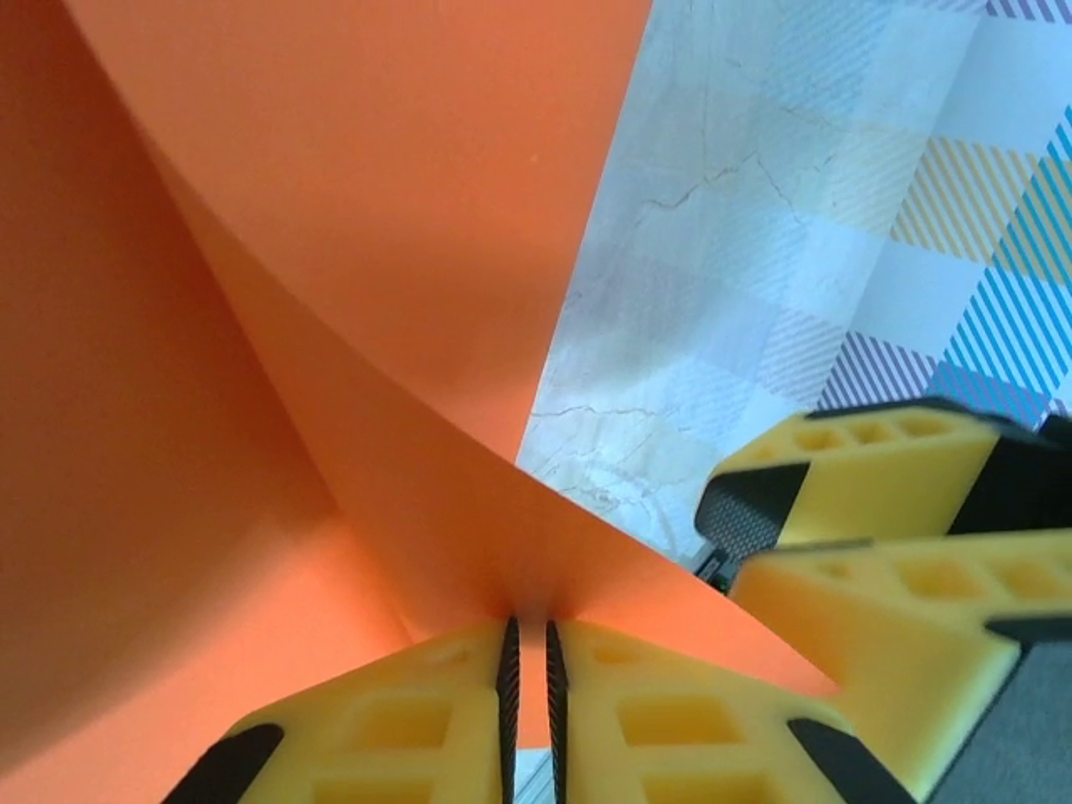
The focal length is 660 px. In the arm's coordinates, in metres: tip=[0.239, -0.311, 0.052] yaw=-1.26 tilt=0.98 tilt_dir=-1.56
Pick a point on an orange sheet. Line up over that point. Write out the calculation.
Orange sheet: at (381, 238)
Spot straight below the gripper: (436, 592)
Offset right in the image ≈ 0.014 m (measured parallel to the ground, though from here the point appears left of the landing spot)
Offset up in the image ≈ 0.049 m
Image right, in the arm's axes = (cos(yaw), sin(yaw)) = (cos(-1.26), sin(-1.26)) = (0.306, -0.952)
Image up, in the arm's axes = (-sin(yaw), cos(yaw)) = (0.952, 0.306)
Move = offset right · image right + offset up · image up = 0.014 · (0.306, -0.952) + 0.049 · (0.952, 0.306) = (0.051, 0.002) m
New position = tip + move = (0.239, -0.311) + (0.051, 0.002) = (0.290, -0.309) m
Length of the move = √(0.051² + 0.002²) = 0.051 m
Lined up before the move (within 0.02 m)? 0.051 ≥ 0.02, so no
